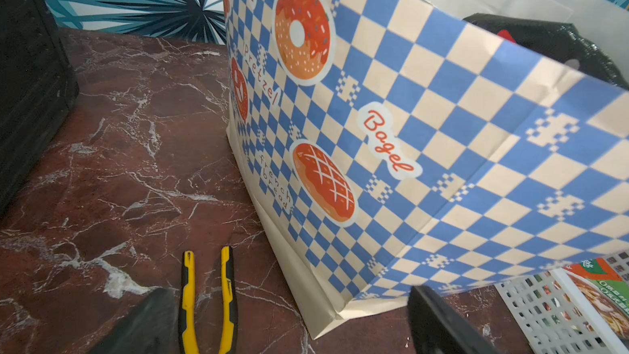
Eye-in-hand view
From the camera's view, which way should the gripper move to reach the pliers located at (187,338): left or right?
left
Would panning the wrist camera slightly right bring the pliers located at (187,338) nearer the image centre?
no
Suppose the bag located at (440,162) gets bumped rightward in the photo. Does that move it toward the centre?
no
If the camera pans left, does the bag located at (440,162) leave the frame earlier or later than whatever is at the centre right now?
earlier
